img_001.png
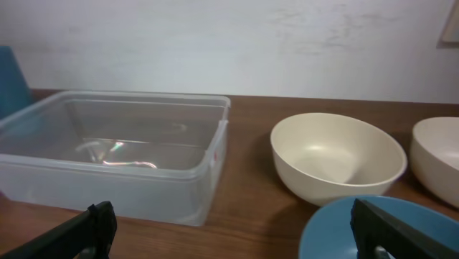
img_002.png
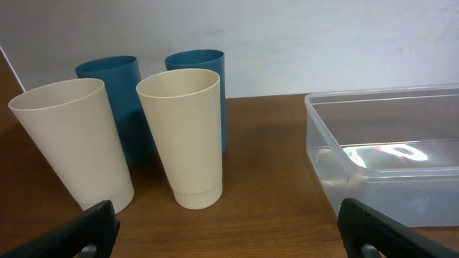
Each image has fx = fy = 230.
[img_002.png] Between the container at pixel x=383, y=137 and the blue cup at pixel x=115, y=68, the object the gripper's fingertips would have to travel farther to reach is the container.
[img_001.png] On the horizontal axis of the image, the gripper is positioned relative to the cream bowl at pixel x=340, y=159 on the left.
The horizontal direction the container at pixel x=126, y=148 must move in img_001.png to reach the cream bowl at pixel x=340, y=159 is right.
